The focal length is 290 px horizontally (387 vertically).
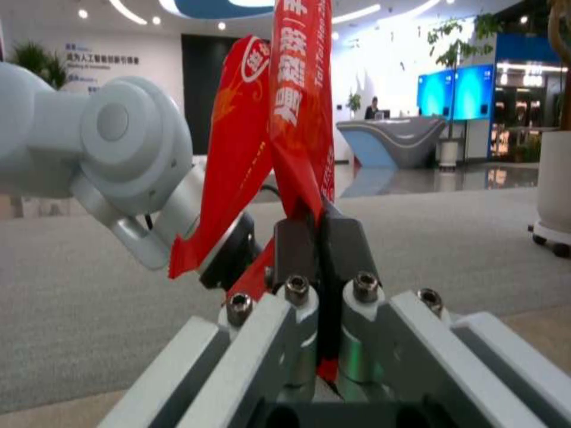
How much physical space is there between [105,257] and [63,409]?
1029 mm

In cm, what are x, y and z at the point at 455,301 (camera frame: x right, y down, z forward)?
(63.3, 24.8, 109.4)

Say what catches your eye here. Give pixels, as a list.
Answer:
- wrapper (297, 119)

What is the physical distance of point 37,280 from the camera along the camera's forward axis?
1316 millimetres

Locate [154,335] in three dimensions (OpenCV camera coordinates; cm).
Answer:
(-43.3, 29.6, 93.4)

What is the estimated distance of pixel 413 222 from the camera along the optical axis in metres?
2.185

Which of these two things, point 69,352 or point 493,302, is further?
point 493,302

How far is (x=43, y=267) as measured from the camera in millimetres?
1465

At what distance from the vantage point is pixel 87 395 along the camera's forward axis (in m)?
0.710

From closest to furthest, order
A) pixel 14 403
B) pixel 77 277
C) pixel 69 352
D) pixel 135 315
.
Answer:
pixel 14 403, pixel 69 352, pixel 135 315, pixel 77 277

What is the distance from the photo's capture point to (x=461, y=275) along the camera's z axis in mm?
1316

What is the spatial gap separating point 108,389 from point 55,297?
665mm

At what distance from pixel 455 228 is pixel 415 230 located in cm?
32.3

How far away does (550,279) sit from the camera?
4.181 feet

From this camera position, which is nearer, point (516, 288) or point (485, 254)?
point (516, 288)

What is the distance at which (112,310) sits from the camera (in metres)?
1.073

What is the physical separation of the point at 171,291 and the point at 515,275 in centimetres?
153.0

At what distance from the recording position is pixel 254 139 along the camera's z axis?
0.137 metres
